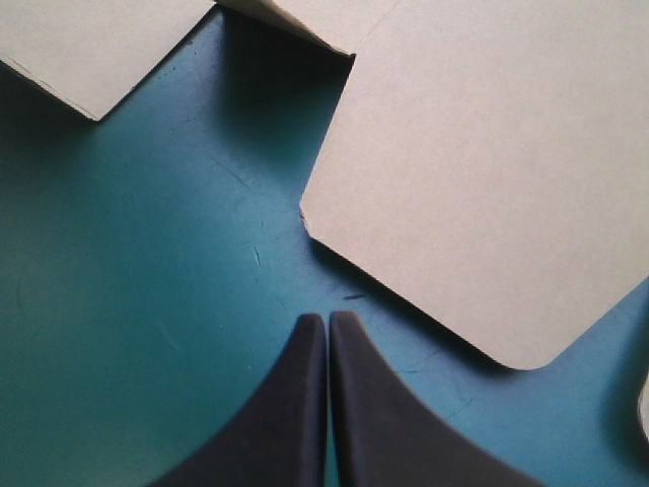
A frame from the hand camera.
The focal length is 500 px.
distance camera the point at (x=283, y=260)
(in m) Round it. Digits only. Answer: 0.24
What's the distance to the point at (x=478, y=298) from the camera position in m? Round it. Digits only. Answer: 0.22
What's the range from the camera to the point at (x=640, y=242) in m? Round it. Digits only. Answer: 0.23
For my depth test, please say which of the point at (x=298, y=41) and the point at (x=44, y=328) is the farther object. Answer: point at (x=298, y=41)
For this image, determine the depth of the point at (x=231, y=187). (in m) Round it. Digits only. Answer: 0.26
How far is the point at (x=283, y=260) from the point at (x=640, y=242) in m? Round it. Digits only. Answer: 0.16
